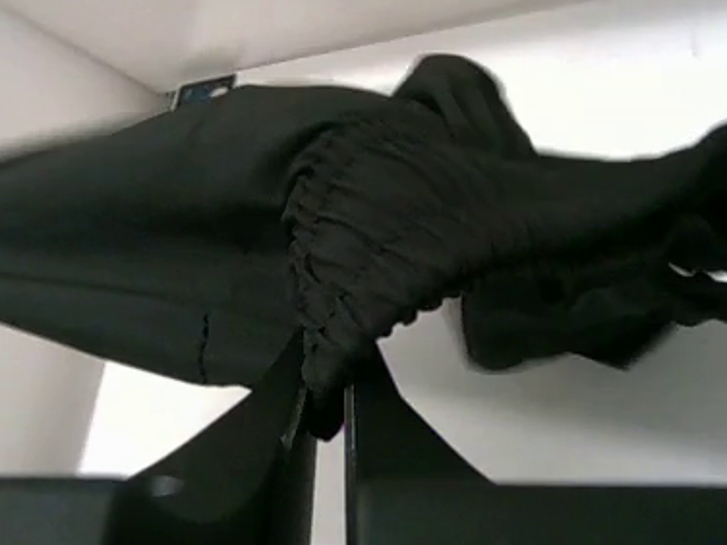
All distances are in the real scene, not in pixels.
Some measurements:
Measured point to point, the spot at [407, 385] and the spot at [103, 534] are 62.2cm apart.
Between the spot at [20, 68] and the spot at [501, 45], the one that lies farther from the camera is the spot at [20, 68].
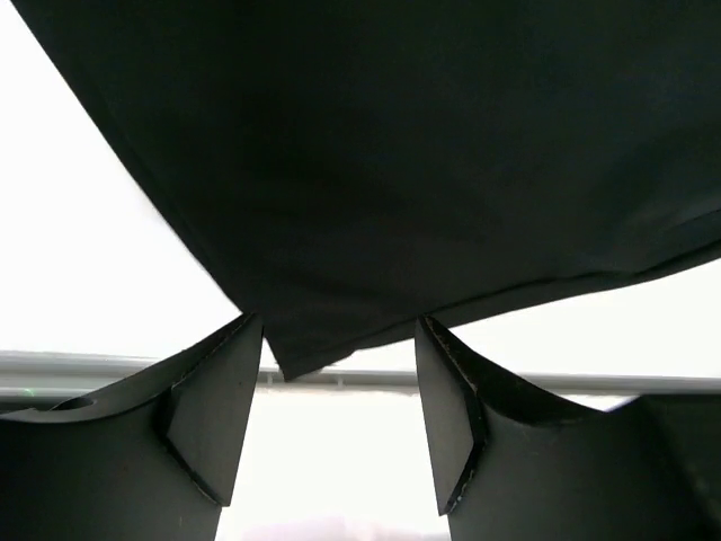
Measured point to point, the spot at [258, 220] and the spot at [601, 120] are 14.9cm apart.
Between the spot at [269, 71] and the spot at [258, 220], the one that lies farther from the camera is the spot at [258, 220].
